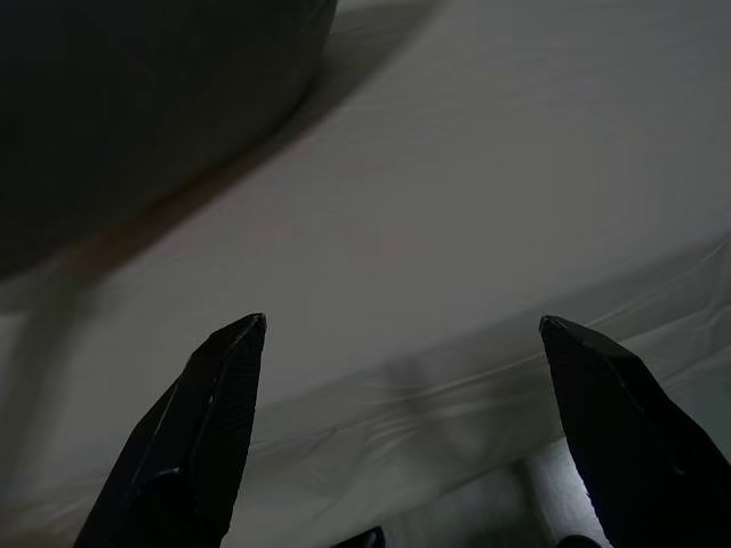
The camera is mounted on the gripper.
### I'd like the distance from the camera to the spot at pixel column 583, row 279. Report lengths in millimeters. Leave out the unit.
242

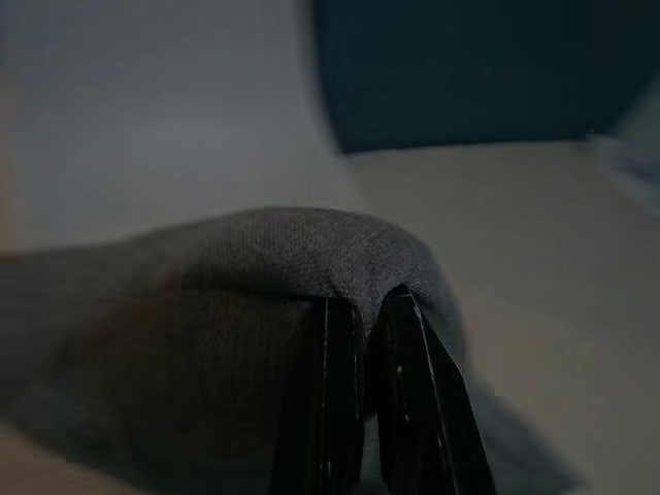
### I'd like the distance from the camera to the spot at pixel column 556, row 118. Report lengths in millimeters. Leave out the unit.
860

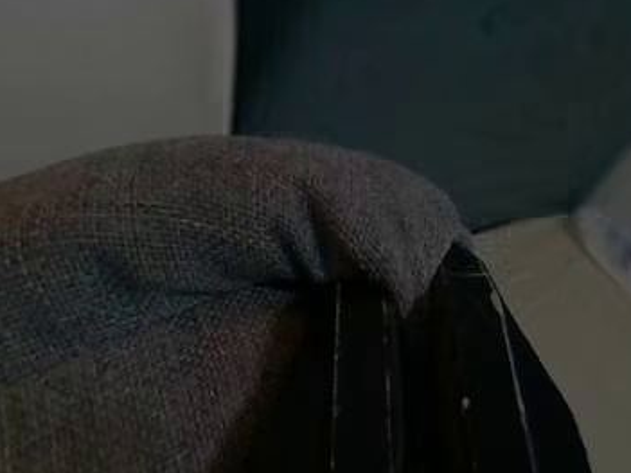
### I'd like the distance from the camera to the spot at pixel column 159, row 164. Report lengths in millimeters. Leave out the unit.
95

